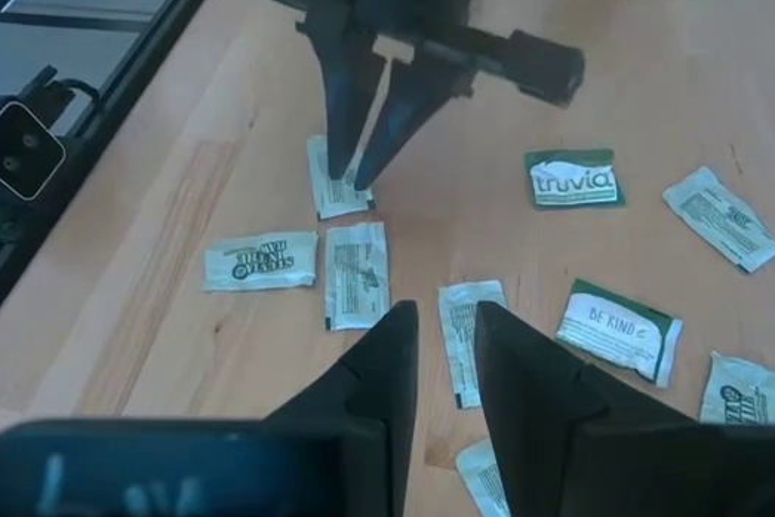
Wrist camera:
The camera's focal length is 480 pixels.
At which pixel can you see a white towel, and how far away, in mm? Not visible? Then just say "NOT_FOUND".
NOT_FOUND
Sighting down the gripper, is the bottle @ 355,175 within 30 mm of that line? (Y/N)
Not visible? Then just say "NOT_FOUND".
NOT_FOUND
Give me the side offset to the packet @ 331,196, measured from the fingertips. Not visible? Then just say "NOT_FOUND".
left by 51 mm
